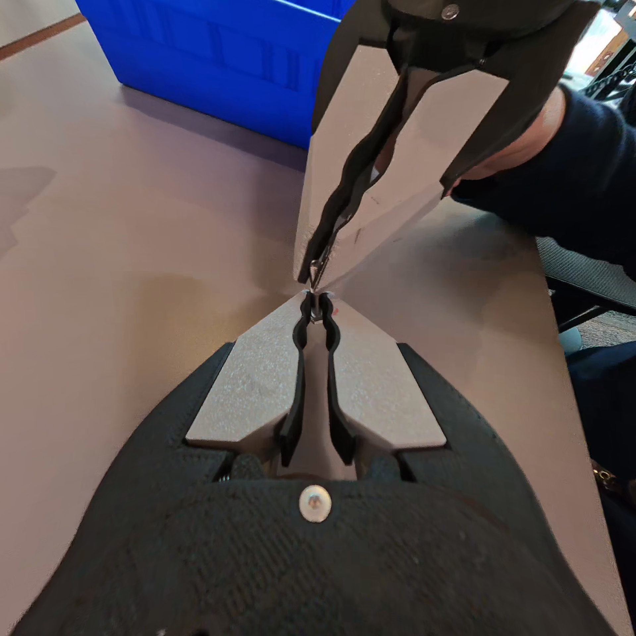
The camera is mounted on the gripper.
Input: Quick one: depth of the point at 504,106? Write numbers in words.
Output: Nine centimetres.
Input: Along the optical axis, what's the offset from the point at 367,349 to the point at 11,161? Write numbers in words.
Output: Twelve centimetres.
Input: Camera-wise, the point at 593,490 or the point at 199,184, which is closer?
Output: The point at 593,490.
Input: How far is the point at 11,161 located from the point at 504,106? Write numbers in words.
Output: Thirty-four centimetres.
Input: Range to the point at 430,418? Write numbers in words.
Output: Seven centimetres.
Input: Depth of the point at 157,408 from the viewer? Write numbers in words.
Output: Seven centimetres.
